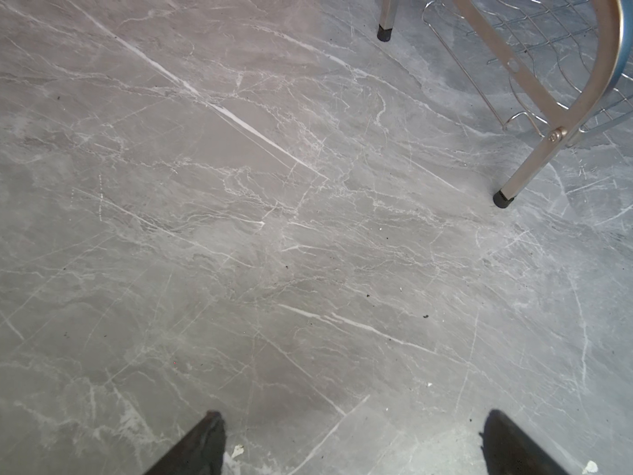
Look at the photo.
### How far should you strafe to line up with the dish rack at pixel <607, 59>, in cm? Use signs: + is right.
14.4

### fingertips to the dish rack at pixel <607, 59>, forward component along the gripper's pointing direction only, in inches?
5.4

